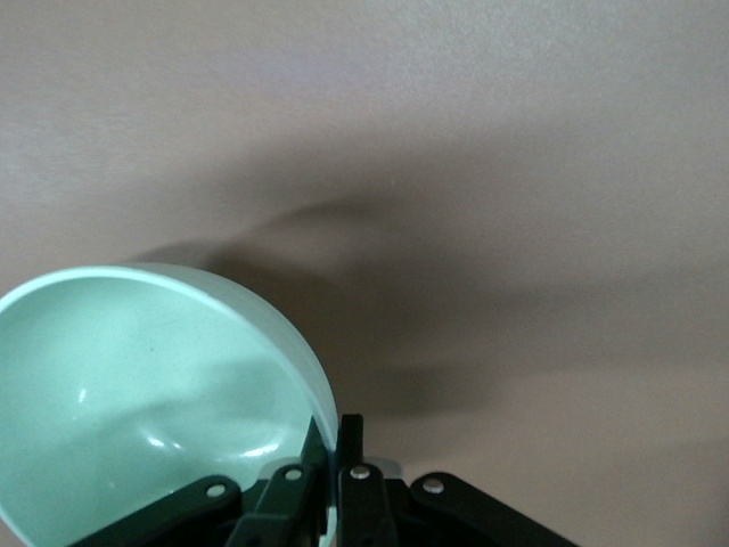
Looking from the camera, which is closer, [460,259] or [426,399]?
[460,259]

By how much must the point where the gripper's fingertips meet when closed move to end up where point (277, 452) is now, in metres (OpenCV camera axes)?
(-0.028, 0.016, 0.023)

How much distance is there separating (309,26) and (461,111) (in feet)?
0.199

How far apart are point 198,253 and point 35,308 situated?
0.064 metres

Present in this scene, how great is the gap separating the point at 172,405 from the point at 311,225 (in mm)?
96

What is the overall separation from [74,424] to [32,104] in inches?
5.01

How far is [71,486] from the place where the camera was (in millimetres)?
162

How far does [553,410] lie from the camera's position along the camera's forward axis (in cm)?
19.8

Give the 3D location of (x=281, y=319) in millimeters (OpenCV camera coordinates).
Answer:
(-30, 16, 155)

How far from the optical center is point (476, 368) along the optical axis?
194 mm

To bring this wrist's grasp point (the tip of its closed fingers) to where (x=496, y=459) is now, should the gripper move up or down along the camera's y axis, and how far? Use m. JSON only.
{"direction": "down", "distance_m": 0.029}

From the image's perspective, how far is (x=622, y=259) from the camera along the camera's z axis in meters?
0.169

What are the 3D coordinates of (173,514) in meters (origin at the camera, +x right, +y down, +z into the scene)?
(-0.044, 0.055, 0.100)

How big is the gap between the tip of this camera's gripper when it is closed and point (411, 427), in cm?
5.7

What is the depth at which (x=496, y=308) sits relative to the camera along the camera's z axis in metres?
0.182

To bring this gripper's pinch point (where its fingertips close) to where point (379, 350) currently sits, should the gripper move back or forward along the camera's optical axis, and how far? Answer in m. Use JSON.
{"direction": "forward", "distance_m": 0.032}

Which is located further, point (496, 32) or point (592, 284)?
point (592, 284)

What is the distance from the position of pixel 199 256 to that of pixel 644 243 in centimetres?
17.9

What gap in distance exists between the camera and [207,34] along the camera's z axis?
0.515 feet

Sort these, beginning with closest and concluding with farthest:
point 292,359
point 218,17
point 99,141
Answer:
point 292,359 < point 218,17 < point 99,141

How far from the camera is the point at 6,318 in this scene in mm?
130

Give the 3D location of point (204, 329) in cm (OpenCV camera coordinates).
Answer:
(-6.5, 2.2, 17.5)

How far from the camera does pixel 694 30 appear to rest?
0.457 feet

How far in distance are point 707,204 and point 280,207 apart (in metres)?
0.159

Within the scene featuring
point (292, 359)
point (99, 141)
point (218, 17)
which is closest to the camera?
point (292, 359)

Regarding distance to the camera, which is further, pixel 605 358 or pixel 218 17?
pixel 605 358

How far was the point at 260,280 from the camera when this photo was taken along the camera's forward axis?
191 millimetres
